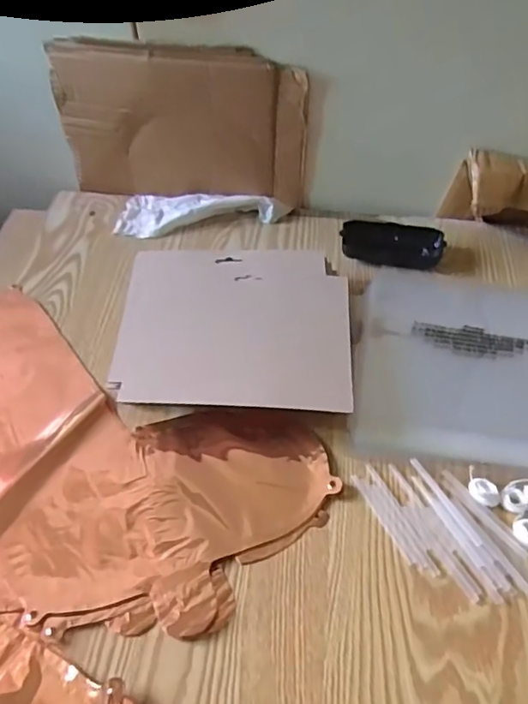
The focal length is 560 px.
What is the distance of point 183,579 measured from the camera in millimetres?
399

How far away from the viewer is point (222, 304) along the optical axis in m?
0.55

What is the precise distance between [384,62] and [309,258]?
11.77 inches

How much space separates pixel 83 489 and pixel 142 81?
1.423ft

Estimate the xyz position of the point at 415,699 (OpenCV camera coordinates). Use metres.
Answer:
(0.095, 0.219, 0.355)

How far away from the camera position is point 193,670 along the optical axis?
368 mm

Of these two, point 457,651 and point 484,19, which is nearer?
point 457,651

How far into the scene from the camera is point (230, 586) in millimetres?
402

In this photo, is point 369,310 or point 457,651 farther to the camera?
point 369,310

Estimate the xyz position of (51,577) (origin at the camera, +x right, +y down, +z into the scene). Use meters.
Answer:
(-0.153, 0.162, 0.405)

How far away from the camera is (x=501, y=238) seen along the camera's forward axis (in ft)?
2.15

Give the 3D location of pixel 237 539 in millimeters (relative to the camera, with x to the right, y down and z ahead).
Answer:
(-20, 141, 422)

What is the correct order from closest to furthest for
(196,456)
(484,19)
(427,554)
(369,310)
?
1. (427,554)
2. (196,456)
3. (369,310)
4. (484,19)

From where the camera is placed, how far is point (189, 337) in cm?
52.6

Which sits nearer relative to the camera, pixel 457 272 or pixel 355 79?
pixel 457 272

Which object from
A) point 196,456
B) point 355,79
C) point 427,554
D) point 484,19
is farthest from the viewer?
point 355,79

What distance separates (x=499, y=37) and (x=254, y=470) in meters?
0.56

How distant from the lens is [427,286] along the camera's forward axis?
606mm

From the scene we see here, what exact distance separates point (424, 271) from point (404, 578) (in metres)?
0.34

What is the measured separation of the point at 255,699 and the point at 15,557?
0.656 ft

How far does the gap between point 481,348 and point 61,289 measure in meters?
0.44

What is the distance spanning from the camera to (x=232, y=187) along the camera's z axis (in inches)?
27.70

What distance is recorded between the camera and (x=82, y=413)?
20.00 inches
